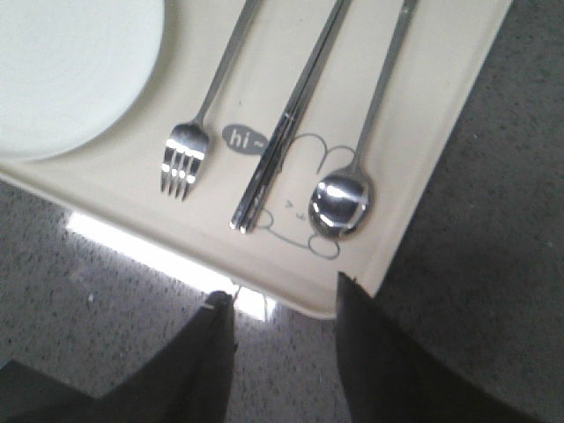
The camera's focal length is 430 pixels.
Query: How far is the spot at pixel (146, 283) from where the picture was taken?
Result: The range from the camera to the spot at pixel (146, 283) is 27.9 centimetres.
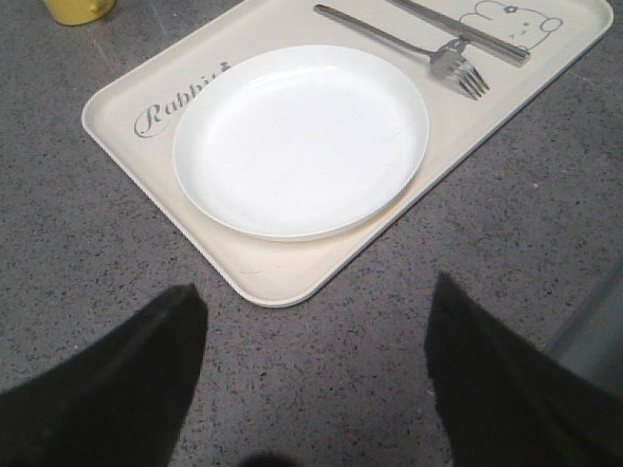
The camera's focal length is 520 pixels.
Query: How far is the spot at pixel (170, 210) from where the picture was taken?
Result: The range from the camera to the spot at pixel (170, 210) is 36.5 centimetres.
